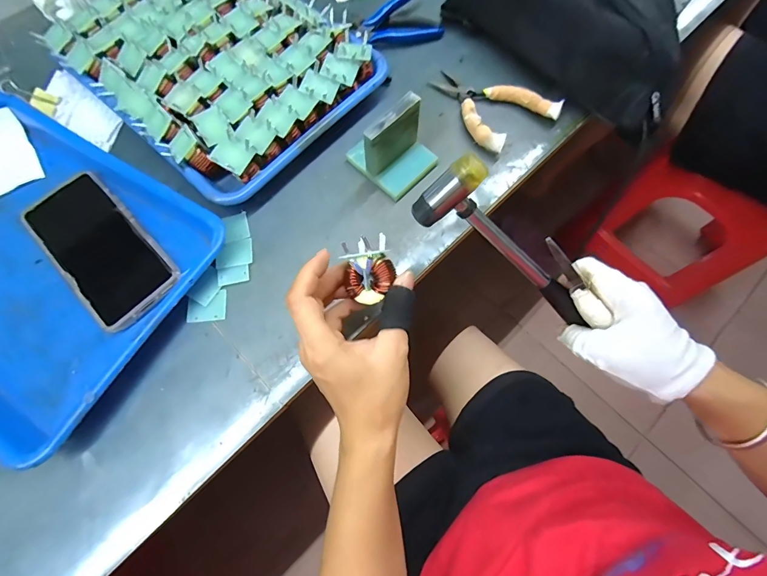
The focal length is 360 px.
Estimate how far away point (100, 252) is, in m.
0.34
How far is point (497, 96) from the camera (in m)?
0.39
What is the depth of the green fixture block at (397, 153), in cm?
35.4
